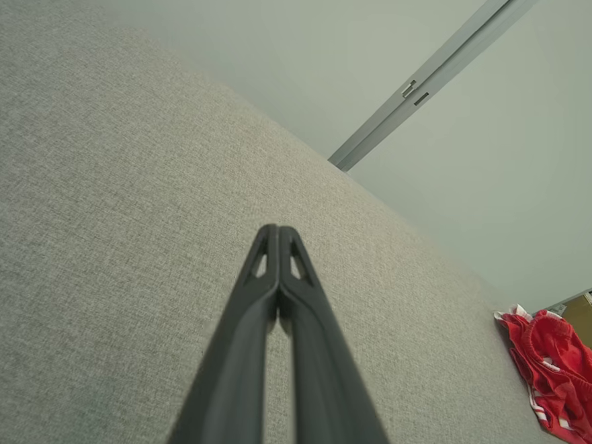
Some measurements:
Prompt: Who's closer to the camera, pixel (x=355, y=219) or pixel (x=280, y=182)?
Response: pixel (x=280, y=182)

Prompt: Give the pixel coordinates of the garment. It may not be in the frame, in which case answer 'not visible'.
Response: (x=566, y=381)

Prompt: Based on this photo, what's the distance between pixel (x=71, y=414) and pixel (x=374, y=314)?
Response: 23.0 centimeters

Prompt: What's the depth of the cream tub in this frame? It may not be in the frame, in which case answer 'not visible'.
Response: not visible

